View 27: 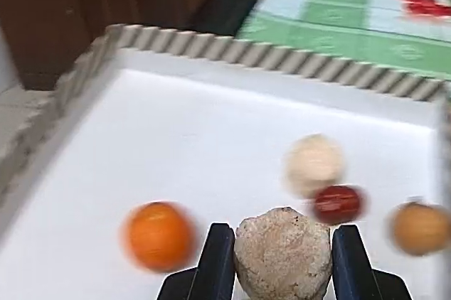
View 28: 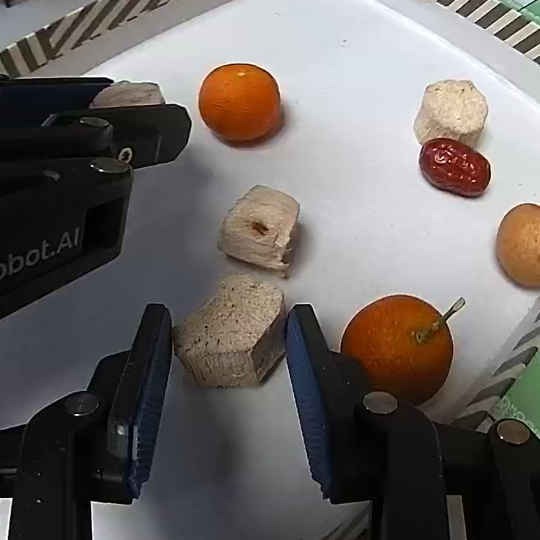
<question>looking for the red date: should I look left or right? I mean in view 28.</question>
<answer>right</answer>
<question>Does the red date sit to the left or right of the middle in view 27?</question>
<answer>right</answer>
